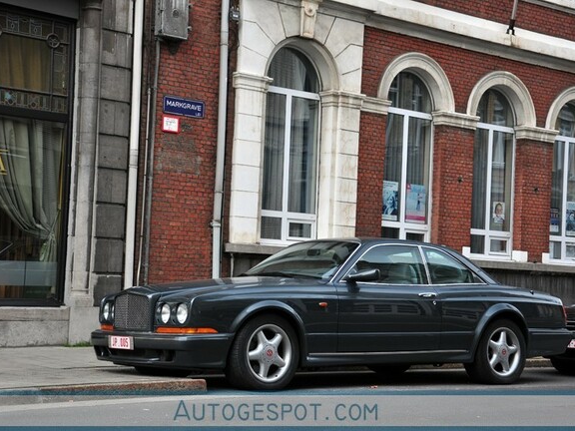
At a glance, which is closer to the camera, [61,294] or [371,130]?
[61,294]

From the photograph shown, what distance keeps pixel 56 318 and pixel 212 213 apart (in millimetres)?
2975

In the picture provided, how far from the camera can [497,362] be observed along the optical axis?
13.6 meters

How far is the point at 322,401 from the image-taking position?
35.6 ft

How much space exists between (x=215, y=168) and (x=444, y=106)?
16.8 feet

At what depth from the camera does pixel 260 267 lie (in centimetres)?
1320

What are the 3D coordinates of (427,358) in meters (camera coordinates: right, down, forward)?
(1.46, 1.50, 12.92)

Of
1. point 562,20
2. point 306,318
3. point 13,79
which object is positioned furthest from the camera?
point 562,20

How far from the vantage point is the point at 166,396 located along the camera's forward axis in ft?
35.9

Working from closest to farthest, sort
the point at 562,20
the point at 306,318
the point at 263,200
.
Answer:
the point at 306,318 → the point at 263,200 → the point at 562,20

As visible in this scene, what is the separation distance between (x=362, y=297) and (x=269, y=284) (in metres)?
1.05

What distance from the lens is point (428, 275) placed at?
13248 millimetres

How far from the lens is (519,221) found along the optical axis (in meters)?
22.4

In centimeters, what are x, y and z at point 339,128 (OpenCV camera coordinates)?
(82, -137, 1939)

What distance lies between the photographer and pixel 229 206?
18084 millimetres

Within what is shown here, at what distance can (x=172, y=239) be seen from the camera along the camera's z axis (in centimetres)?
1732

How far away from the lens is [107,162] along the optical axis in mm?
16594

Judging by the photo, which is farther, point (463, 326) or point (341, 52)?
point (341, 52)

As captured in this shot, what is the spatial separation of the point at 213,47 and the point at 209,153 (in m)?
1.53

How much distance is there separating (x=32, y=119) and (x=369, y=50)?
20.0 ft

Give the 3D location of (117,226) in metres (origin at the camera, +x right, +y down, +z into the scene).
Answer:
(-2.29, 0.15, 16.69)

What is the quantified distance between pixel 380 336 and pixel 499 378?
1.78 m

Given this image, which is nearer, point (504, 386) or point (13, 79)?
point (504, 386)
